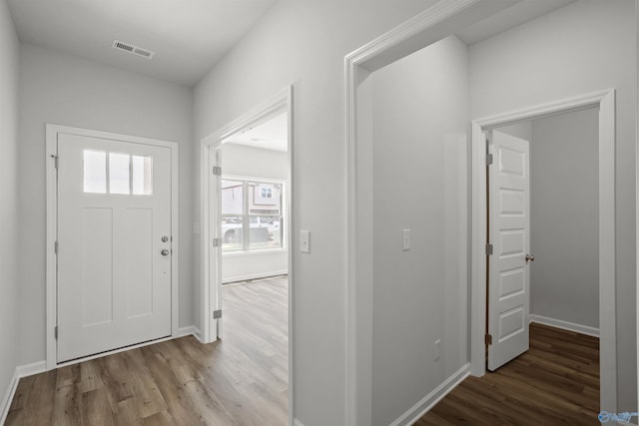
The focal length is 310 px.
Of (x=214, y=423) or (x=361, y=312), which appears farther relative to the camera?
(x=214, y=423)

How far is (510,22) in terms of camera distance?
2.29m

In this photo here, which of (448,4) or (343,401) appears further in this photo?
(343,401)

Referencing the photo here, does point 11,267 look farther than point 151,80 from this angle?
No

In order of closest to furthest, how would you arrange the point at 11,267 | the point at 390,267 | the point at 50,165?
the point at 390,267 < the point at 11,267 < the point at 50,165

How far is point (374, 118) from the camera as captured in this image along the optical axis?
1.83 m

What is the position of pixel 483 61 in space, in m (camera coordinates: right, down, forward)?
(1.35, -1.25, 2.55)

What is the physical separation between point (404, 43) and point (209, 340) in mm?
3204

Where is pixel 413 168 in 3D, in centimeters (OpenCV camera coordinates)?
(64, -30, 209)

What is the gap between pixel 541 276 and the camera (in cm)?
386

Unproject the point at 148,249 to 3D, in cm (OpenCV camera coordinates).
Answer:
(-179, 39, 323)

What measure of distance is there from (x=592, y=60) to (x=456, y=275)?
1691mm

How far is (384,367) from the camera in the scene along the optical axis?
73.0 inches

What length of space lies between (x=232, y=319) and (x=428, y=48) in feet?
12.0

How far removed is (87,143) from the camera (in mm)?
2918

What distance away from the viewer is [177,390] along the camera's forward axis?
2.37 m

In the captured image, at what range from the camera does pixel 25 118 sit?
8.66 ft

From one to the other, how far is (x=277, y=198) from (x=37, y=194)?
4.74 meters

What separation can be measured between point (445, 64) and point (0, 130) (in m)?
3.09

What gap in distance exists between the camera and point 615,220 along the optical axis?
187 centimetres

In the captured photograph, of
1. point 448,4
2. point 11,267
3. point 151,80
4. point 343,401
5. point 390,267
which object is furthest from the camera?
point 151,80

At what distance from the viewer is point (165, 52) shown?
9.16 ft

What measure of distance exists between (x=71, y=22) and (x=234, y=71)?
122 cm
